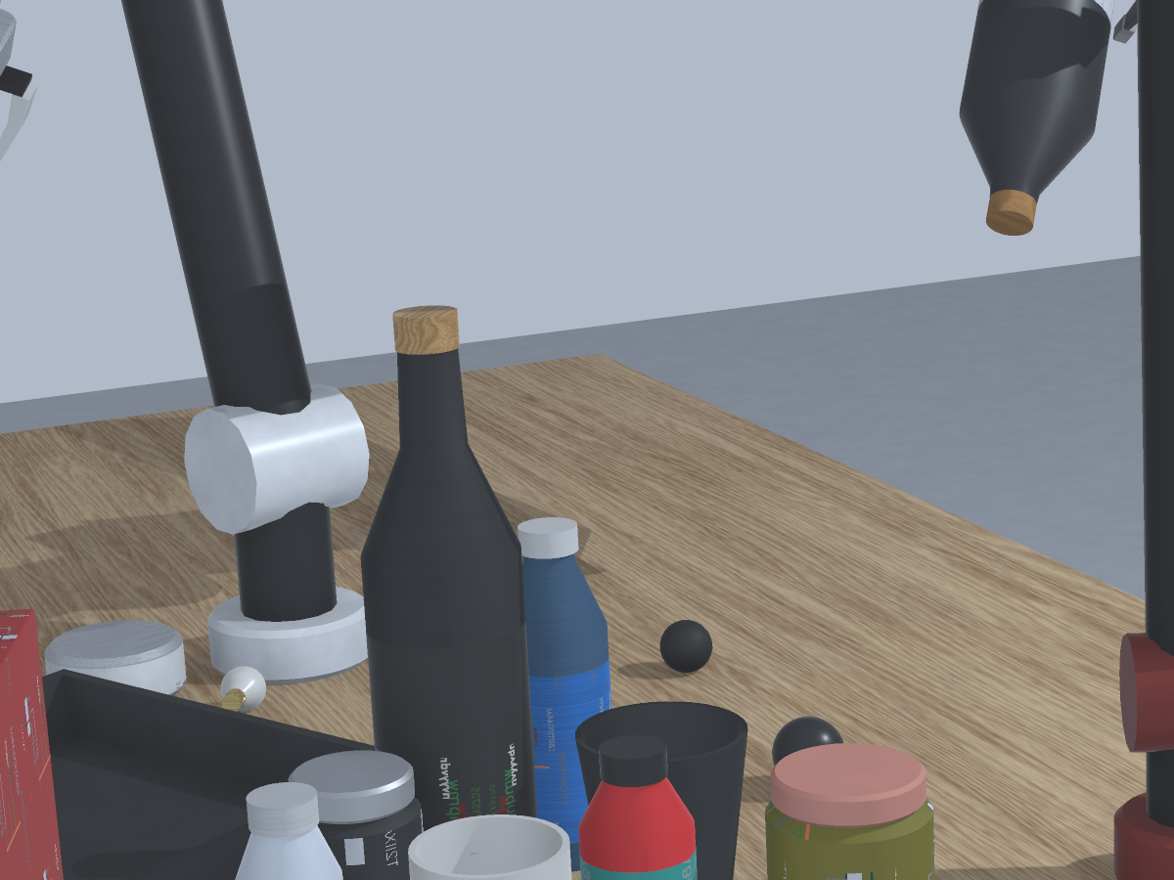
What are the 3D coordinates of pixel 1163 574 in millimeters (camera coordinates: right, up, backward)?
(271, -63, -1219)

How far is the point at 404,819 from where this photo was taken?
46.09 inches

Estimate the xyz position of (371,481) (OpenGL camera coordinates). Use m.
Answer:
(-0.175, -0.034, -2.105)

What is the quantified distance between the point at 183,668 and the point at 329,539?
0.400ft

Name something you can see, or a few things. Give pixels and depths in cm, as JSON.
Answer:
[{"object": "can", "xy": [122, 654], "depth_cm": 158.3}]

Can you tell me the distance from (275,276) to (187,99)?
12.1 centimetres

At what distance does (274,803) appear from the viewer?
1.091 m

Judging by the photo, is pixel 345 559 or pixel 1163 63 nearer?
pixel 1163 63

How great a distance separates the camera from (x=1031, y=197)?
1646 millimetres

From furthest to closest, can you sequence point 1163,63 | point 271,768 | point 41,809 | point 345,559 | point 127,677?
point 345,559, point 127,677, point 271,768, point 1163,63, point 41,809

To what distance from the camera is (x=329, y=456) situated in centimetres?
161.6

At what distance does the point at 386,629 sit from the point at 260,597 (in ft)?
1.455

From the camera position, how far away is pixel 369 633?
1.218 metres

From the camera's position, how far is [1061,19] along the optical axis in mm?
1664

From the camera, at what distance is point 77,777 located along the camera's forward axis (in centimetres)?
147.1

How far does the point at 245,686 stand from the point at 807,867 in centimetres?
51.9

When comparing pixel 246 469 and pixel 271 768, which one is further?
pixel 246 469

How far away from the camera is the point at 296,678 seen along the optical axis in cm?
161.8
